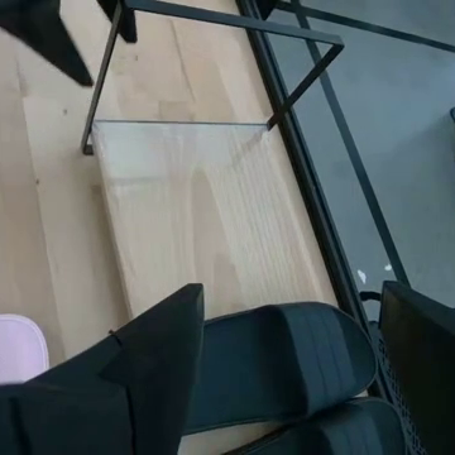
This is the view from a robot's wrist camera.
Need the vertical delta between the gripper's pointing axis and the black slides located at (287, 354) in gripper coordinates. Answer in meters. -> Looks like 0.150 m down.
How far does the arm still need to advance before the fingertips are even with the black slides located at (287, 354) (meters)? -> I'd say 0.174 m.
